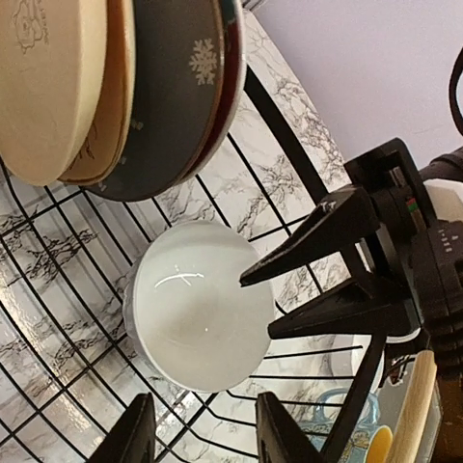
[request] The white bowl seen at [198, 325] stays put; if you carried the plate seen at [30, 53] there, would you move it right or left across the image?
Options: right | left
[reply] right
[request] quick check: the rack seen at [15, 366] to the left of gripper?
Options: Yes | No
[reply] Yes
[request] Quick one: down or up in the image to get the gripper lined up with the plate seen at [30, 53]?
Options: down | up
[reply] up
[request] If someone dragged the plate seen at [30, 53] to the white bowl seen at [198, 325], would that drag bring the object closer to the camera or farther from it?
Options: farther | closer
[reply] farther
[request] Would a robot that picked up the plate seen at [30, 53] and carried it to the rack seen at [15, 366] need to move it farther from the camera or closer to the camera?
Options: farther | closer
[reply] farther
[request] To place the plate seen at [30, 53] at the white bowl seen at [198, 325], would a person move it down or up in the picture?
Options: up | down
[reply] down
